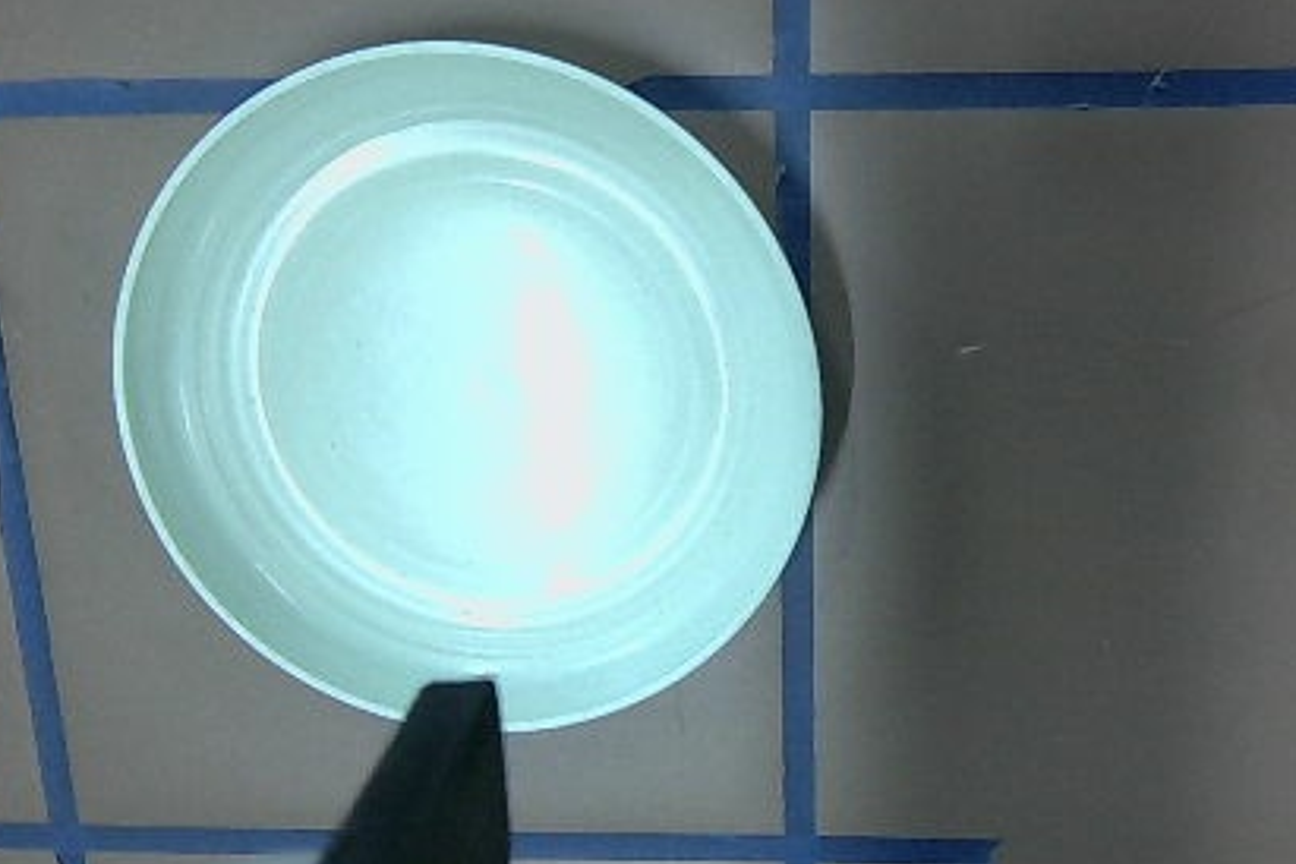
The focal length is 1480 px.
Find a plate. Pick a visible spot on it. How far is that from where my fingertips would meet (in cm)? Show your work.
Where the fingertips would meet: pixel (941, 715), depth ≈ 15.9 cm
Plate: pixel (471, 361), depth ≈ 42.2 cm
Ahead = object depth − fingertip depth = 42.2 − 15.9 = 26.3 cm
Right of the fingertips ≈ -11.6 cm
Down from the fingertips ≈ -3.8 cm
Distance = √(ahead² + right² + down²) = √(26.3² + (-11.6)² + (-3.8)²) = 29.0 cm
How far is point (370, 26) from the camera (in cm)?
40.5
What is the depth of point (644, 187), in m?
0.401
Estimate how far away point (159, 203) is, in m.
0.396
